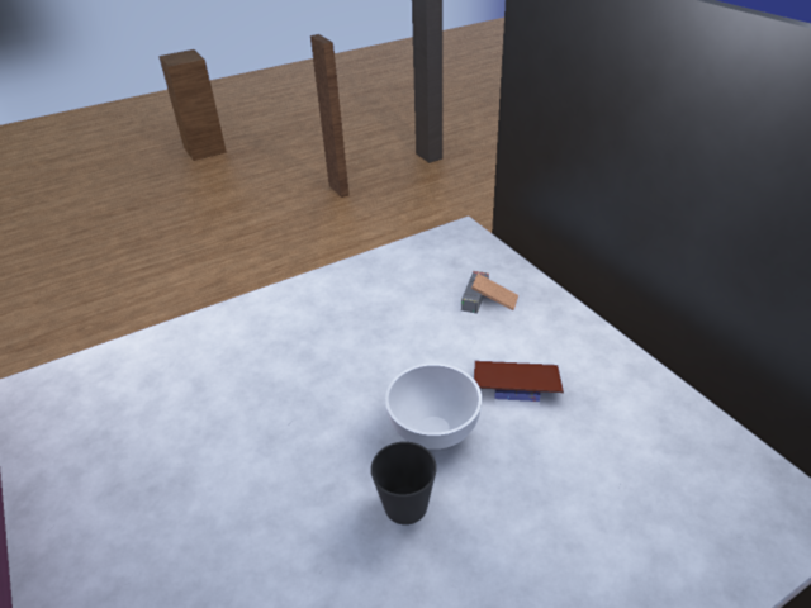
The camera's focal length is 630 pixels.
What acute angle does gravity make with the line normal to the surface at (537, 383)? 15 degrees.
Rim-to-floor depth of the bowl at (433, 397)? 7.6 cm.
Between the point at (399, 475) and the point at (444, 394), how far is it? 17.7 cm.
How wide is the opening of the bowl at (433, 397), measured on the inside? 14.1 cm.
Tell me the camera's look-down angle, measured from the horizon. 39 degrees.
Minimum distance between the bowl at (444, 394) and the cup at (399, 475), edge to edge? 2.9 cm.
